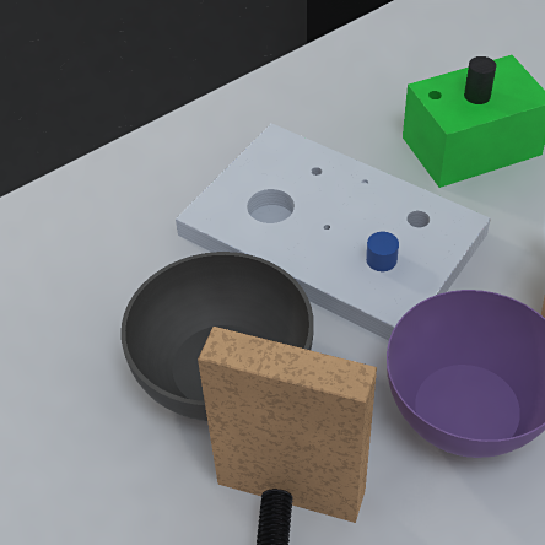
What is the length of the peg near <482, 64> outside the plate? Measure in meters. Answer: Approx. 0.03 m
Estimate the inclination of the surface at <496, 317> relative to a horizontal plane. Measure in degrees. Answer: Approx. 74°
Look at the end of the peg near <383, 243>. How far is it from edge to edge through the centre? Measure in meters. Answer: Approx. 0.02 m
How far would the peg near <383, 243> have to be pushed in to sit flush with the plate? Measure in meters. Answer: Approx. 0.02 m
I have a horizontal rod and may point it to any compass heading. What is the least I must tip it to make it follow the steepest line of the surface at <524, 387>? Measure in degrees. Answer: Approx. 56°
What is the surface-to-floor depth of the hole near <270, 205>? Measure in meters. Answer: Approx. 0.02 m
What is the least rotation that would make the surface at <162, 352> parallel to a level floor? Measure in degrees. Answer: Approx. 41°
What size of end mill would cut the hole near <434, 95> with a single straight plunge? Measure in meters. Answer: Approx. 0.01 m
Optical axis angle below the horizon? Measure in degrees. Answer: Approx. 50°
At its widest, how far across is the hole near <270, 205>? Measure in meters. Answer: Approx. 0.04 m
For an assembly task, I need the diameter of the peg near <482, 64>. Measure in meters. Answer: Approx. 0.02 m
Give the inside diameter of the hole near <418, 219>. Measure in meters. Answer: Approx. 0.02 m
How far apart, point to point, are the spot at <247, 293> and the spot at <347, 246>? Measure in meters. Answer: Approx. 0.09 m
